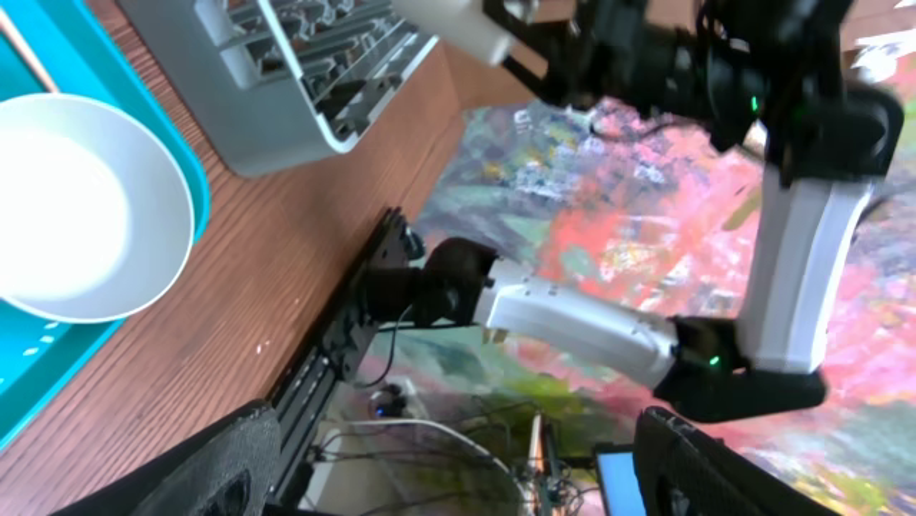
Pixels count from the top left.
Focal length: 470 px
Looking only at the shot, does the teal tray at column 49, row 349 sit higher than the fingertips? yes
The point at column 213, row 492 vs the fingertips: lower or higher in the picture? lower
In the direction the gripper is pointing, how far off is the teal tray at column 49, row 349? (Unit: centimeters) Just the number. 14.2
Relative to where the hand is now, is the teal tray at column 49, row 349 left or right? left
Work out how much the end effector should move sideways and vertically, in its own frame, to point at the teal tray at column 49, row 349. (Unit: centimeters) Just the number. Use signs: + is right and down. [-23.3, 8.9]
